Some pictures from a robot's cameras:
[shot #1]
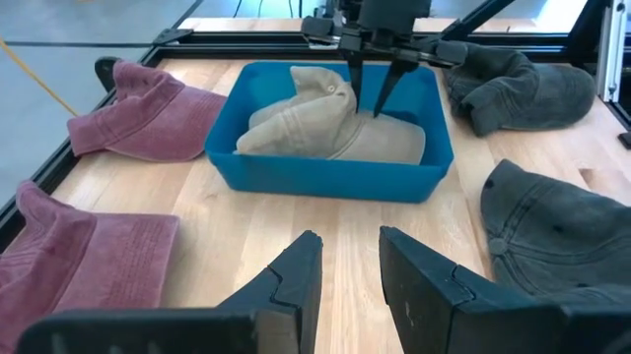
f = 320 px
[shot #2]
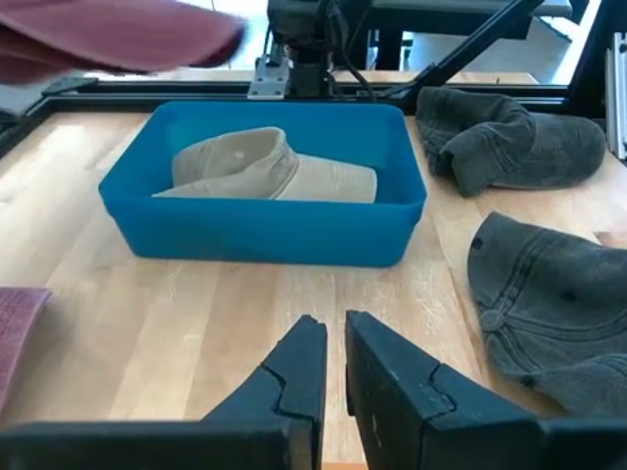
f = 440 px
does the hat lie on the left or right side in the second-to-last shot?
left
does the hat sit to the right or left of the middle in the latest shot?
right
